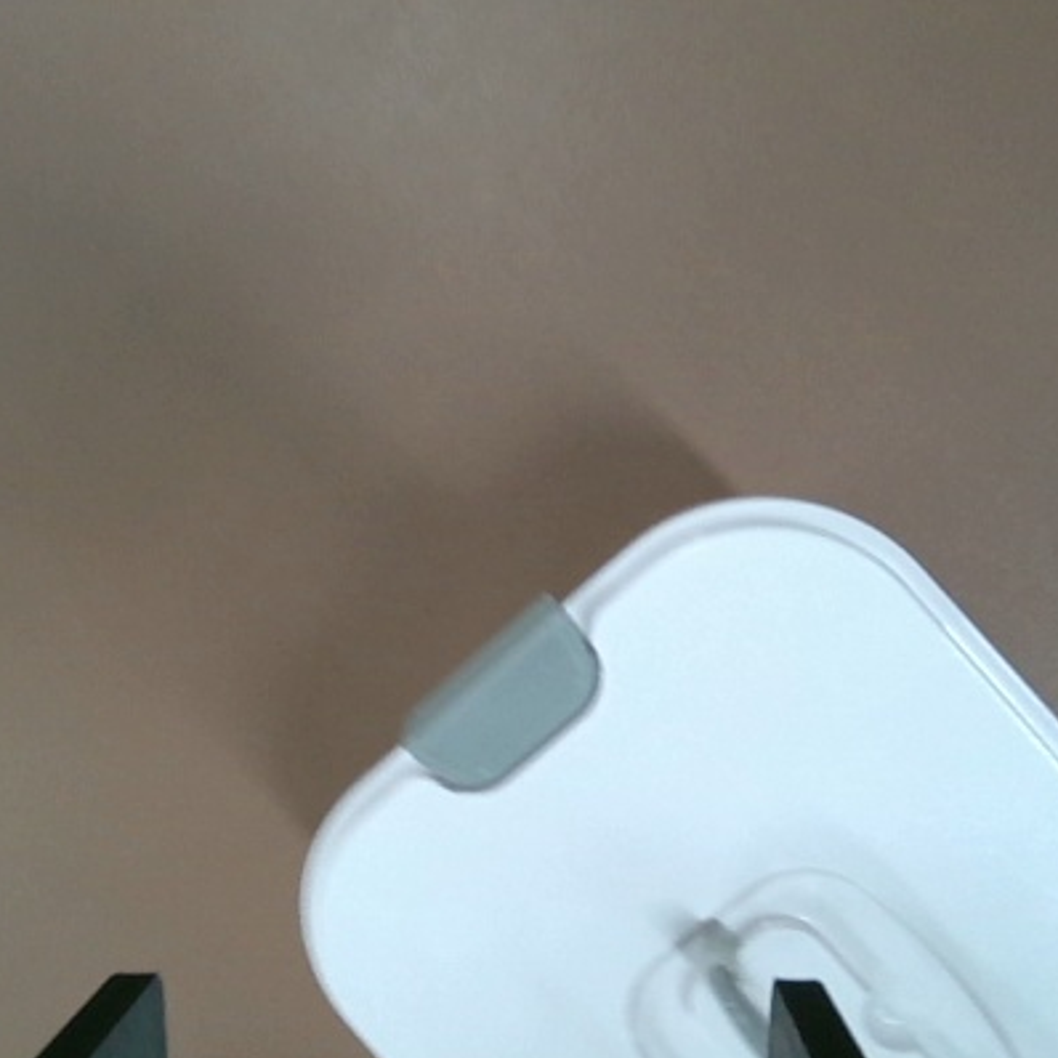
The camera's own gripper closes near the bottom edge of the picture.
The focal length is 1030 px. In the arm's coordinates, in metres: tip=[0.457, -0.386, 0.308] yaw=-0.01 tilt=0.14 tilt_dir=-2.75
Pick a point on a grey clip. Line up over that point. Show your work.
Grey clip: pixel (509, 695)
Where the gripper would land: (563, 774)
Error right in the image ≈ -0.015 m
Error up in the image ≈ 0.026 m
Image right, in the arm's axes = (cos(yaw), sin(yaw)) = (cos(-0.01), sin(-0.01)) = (1.000, -0.010)
Image up, in the arm's axes = (-sin(yaw), cos(yaw)) = (0.010, 1.000)
Move = error right × image right + error up × image up = -0.015 × (1.000, -0.010) + 0.026 × (0.010, 1.000) = (-0.015, 0.026) m
Target = tip + move = (0.457, -0.386) + (-0.015, 0.026) = (0.442, -0.360) m
Distance to move = √((-0.015)² + 0.026²) = 0.030 m
Lined up to begin with (within 0.02 m)? 0.030 ≥ 0.02, so no
